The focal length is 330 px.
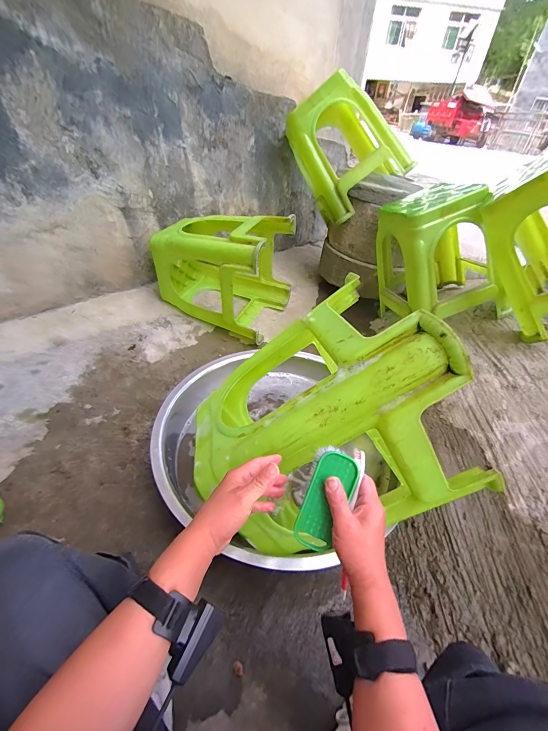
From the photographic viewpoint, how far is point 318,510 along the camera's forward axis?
407mm

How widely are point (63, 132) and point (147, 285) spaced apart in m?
0.583

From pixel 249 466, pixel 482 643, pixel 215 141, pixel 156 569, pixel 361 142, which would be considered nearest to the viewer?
pixel 156 569

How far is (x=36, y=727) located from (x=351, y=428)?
0.436 meters

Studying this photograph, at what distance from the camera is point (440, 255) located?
1.507 meters

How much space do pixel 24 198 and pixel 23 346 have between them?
468 millimetres

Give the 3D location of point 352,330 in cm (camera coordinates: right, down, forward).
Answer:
(13.5, -6.0, 57.0)

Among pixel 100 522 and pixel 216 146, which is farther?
pixel 216 146

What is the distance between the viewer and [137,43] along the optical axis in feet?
3.421

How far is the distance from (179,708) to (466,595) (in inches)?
23.31

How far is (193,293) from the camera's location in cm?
151.4

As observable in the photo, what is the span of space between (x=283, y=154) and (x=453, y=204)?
0.958 m

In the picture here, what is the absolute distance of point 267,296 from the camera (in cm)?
157.3

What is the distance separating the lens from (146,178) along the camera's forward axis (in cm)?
125.3

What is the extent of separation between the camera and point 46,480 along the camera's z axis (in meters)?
0.826

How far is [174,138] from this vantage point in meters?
1.256

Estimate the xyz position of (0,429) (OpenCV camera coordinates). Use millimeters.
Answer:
(-747, 176, 905)

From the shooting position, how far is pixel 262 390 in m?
1.054

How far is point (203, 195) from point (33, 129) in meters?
0.627

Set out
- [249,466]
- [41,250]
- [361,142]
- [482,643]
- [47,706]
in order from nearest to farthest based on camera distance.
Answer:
[47,706], [249,466], [482,643], [41,250], [361,142]

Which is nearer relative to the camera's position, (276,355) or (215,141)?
(276,355)

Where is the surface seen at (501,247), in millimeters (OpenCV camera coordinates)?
(723, -375, 1051)

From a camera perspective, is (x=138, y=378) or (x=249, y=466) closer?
(x=249, y=466)
